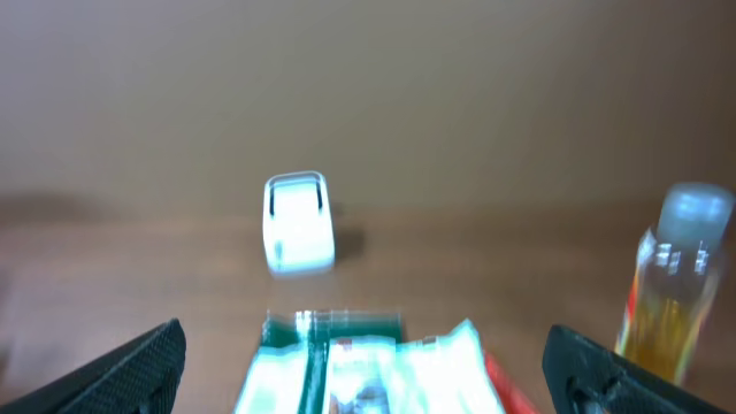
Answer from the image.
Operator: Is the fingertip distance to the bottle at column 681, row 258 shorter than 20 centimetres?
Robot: no
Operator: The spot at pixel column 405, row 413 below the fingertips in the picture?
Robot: yes
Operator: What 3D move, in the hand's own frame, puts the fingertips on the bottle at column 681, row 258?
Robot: right: 19.5 centimetres / down: 5.3 centimetres / forward: 12.4 centimetres
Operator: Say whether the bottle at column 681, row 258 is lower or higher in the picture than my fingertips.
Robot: higher
